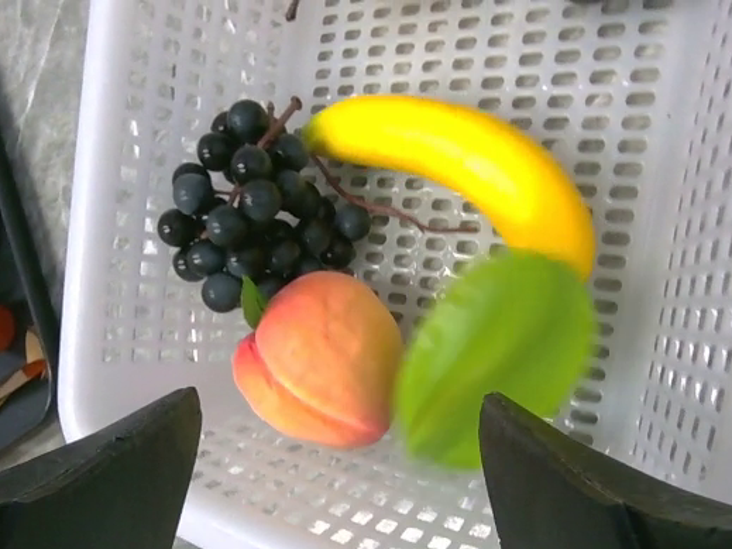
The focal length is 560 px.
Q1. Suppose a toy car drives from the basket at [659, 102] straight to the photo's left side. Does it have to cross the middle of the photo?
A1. Yes.

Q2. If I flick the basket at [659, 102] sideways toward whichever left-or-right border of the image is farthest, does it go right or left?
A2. Left.

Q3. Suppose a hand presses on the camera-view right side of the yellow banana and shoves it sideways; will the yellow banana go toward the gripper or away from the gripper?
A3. Toward the gripper.

